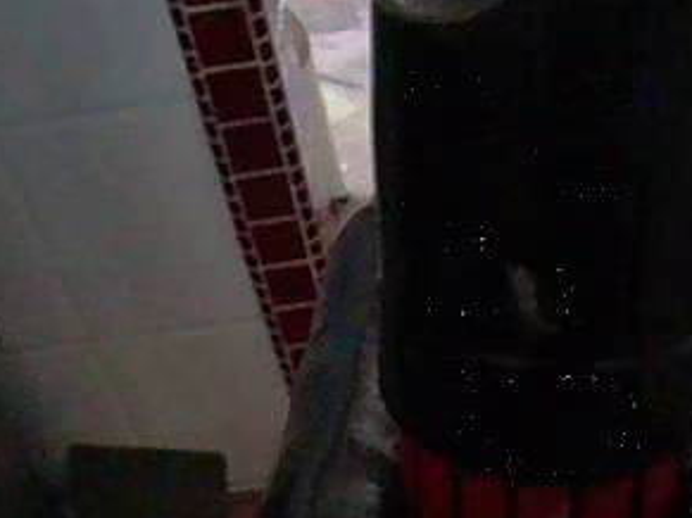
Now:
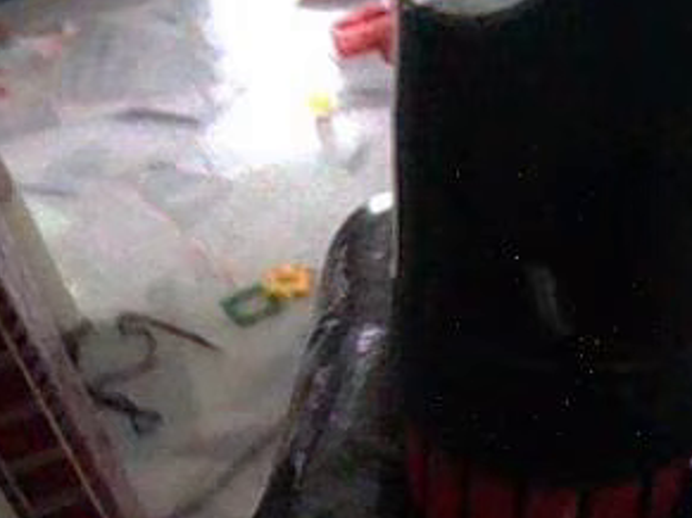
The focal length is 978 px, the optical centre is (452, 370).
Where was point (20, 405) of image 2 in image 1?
[282, 213]
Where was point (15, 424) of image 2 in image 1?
[276, 229]
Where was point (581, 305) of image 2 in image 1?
on the gripper
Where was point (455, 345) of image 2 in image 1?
on the gripper
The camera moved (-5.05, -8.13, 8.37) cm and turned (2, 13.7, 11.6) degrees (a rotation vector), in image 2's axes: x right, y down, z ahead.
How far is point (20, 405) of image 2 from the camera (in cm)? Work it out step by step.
Match in image 1: (282, 213)
Lens distortion: small
Corrected for the turn = (282, 213) rotated by (-2, -13.7, -11.6) degrees = (1, 302)
Parallax in y = 302 - 405 = -103 px
Pixels from centre = 302 - 370 = -68 px
Depth = (focal length * move down - pixels from centre * move ahead) / parallax = (978 * (-8.13) - (-68) * 8.37) / (-103) = (-7951.14 - (-569.16)) / (-103) = -7381.98 / (-103) = 71.7 cm
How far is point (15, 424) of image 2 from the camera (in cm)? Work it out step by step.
Match in image 1: (276, 229)
Lens distortion: small
Corrected for the turn = (276, 229) rotated by (-2, -13.7, -11.6) degrees = (-3, 320)
Parallax in y = 320 - 424 = -104 px
Pixels from centre = 320 - 370 = -50 px
Depth = (focal length * move down - pixels from centre * move ahead) / parallax = (978 * (-8.13) - (-50) * 8.37) / (-104) = (-7951.14 - (-418.5)) / (-104) = -7532.64 / (-104) = 72.4 cm
